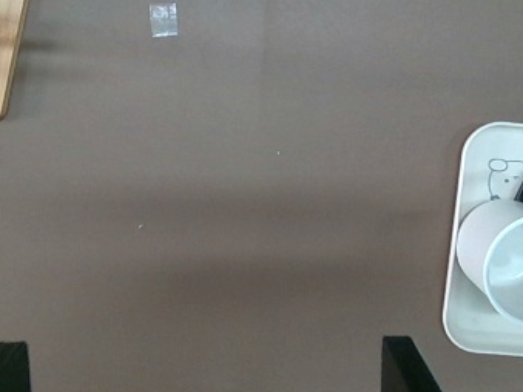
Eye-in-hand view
Along the hand's own axes, what displacement gets it to the small pale scrap at (161, 13)? -> left: 69 millimetres / up: 132 millimetres / forward: 396 millimetres
